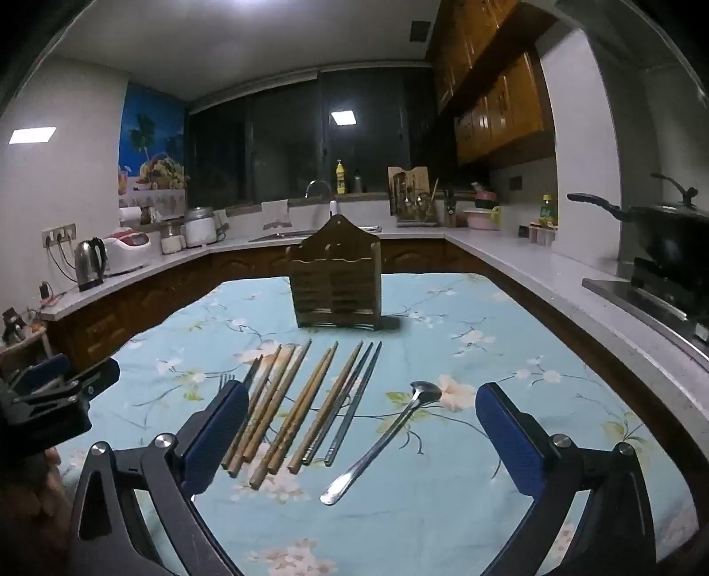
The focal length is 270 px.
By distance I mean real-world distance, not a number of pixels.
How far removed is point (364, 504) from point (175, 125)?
2920 mm

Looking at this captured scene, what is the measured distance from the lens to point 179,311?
0.575m

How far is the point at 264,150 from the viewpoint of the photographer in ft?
6.511

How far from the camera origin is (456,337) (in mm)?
398

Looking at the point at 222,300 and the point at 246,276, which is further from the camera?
the point at 246,276

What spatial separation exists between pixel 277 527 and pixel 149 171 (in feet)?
8.156

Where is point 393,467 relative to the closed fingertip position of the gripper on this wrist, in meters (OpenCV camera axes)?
(0.026, 0.097, 0.064)

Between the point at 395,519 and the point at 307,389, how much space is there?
0.610 ft

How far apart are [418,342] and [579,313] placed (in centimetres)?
27.4

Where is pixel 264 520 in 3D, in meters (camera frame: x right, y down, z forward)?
(-0.069, 0.156, 0.142)

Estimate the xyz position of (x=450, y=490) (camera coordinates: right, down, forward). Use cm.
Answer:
(6.8, 14.1, 16.4)

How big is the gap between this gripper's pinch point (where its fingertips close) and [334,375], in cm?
20.7

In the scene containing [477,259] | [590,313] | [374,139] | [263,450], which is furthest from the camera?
[374,139]

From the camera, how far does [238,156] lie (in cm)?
200.3

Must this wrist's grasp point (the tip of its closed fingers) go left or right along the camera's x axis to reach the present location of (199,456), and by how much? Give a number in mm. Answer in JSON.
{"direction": "left", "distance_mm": 49}

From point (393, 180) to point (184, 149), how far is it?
6.671 ft

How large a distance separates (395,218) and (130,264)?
174.1cm

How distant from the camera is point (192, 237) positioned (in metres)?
1.730

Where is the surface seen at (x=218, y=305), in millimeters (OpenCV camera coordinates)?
(-345, 4, 603)

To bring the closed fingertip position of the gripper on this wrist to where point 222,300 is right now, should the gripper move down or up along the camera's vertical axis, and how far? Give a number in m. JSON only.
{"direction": "up", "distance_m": 0.047}

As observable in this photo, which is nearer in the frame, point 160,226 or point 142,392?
point 142,392

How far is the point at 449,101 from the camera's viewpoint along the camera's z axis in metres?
1.374

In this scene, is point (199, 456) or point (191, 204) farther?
point (191, 204)

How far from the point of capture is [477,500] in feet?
0.491

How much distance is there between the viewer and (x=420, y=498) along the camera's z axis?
0.161 meters

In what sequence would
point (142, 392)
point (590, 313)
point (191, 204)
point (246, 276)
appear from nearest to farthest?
point (142, 392) < point (590, 313) < point (246, 276) < point (191, 204)

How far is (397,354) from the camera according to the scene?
36.9 centimetres
